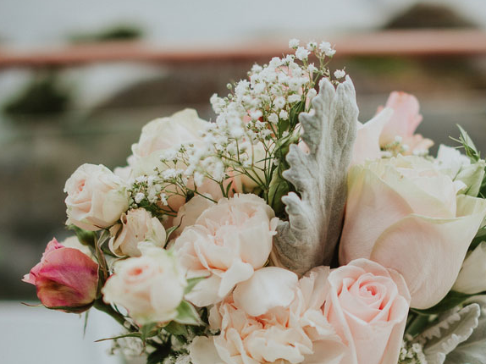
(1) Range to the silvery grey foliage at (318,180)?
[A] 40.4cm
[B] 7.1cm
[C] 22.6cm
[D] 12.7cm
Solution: A
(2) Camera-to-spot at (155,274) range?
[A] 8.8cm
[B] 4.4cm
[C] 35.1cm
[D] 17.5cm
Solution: C
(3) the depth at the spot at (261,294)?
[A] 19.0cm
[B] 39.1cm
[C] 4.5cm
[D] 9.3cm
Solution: B
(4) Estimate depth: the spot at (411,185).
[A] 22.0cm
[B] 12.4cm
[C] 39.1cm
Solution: C
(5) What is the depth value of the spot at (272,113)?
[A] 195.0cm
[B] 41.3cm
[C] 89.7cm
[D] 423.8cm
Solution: B
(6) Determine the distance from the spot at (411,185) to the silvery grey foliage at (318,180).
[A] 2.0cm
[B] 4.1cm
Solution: B
